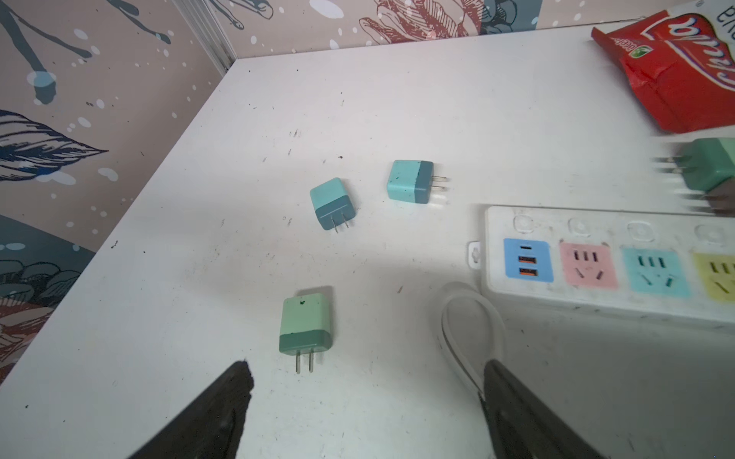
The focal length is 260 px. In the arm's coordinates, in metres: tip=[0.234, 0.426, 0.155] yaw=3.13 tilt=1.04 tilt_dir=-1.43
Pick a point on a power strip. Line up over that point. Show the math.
Power strip: pixel (647, 265)
Going straight down, the gripper lands at: (406, 384)
Gap right in the picture ≈ 0.189 m
Gap up in the picture ≈ 0.068 m
Picture right, in the arm's axes = (cos(yaw), sin(yaw)) = (cos(3.13), sin(3.13)) = (-1.000, 0.012)
Picture up, in the arm's axes = (-sin(yaw), cos(yaw)) = (-0.012, -1.000)
Move = gap right * picture right + gap up * picture up = 0.189 * (-1.000, 0.012) + 0.068 * (-0.012, -1.000) = (-0.190, -0.066) m
New position = tip + move = (0.234, 0.426) + (-0.190, -0.066) = (0.044, 0.360) m
Length of the move = sqrt((-0.190)^2 + (-0.066)^2) = 0.201 m
Lined up before moving (within 0.02 m)? 0.201 >= 0.02, so no
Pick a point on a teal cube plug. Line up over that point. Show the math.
Teal cube plug: pixel (330, 199)
Going straight down, the gripper lands at: (406, 384)
Gap right in the picture ≈ -0.066 m
Gap up in the picture ≈ 0.168 m
Picture right, in the arm's axes = (cos(yaw), sin(yaw)) = (cos(3.13), sin(3.13)) = (-1.000, 0.012)
Picture up, in the arm's axes = (-sin(yaw), cos(yaw)) = (-0.012, -1.000)
Move = gap right * picture right + gap up * picture up = -0.066 * (-1.000, 0.012) + 0.168 * (-0.012, -1.000) = (0.064, -0.169) m
New position = tip + move = (0.234, 0.426) + (0.064, -0.169) = (0.298, 0.257) m
Length of the move = sqrt(0.064^2 + (-0.169)^2) = 0.181 m
Lined up before moving (within 0.02 m)? 0.181 >= 0.02, so no
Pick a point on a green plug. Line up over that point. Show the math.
Green plug: pixel (304, 337)
Going straight down, the gripper lands at: (406, 384)
Gap right in the picture ≈ -0.082 m
Gap up in the picture ≈ 0.034 m
Picture right, in the arm's axes = (cos(yaw), sin(yaw)) = (cos(3.13), sin(3.13)) = (-1.000, 0.012)
Picture up, in the arm's axes = (-sin(yaw), cos(yaw)) = (-0.012, -1.000)
Move = gap right * picture right + gap up * picture up = -0.082 * (-1.000, 0.012) + 0.034 * (-0.012, -1.000) = (0.082, -0.035) m
New position = tip + move = (0.234, 0.426) + (0.082, -0.035) = (0.316, 0.391) m
Length of the move = sqrt(0.082^2 + (-0.035)^2) = 0.089 m
Lined up before moving (within 0.02 m)? 0.089 >= 0.02, so no
